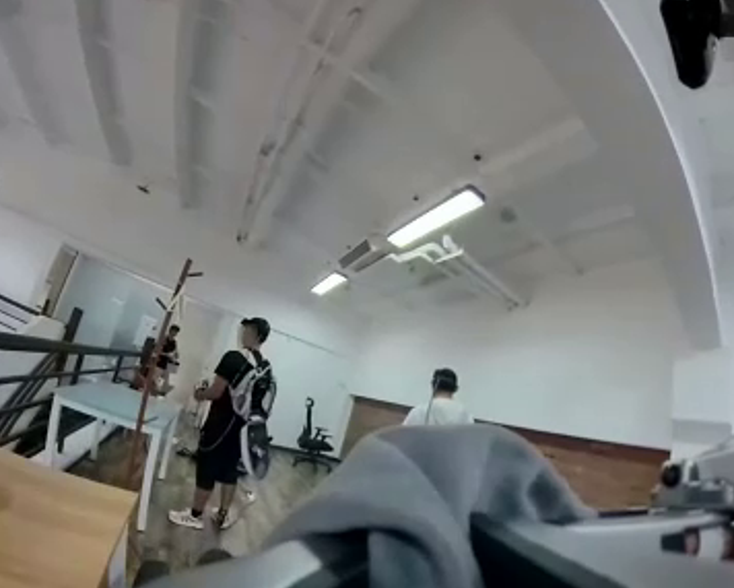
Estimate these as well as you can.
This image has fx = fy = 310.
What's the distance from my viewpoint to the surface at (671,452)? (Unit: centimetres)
It's roughly 138.1 cm from the lens.
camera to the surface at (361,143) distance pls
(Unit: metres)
The camera is 3.047 m from the surface at (361,143).
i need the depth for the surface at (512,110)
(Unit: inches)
82.5 in.
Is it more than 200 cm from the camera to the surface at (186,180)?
Yes.
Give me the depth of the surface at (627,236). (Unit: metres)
Looks like 2.213 m.
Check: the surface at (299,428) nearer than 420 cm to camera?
No.
